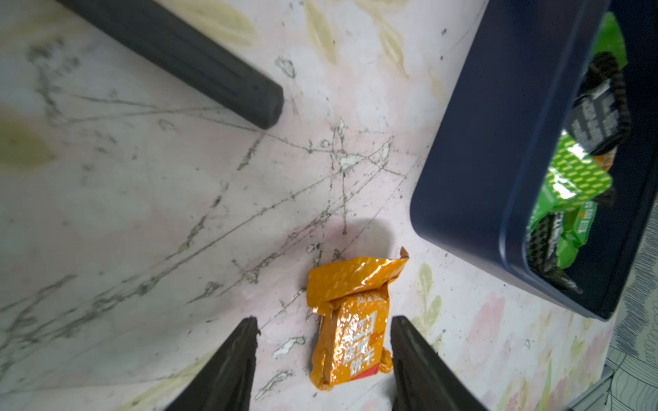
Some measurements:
The 3D distance between the point at (276, 24) and the point at (513, 22) comes to thirteen centimetres.
In the comparison between the point at (513, 22) and the point at (276, 24), the closer to the camera is the point at (276, 24).
From the viewpoint of this photo, the point at (275, 26) is ten centimetres away.
The vector from the point at (512, 100) to the point at (275, 26) has a length of twelve centimetres.
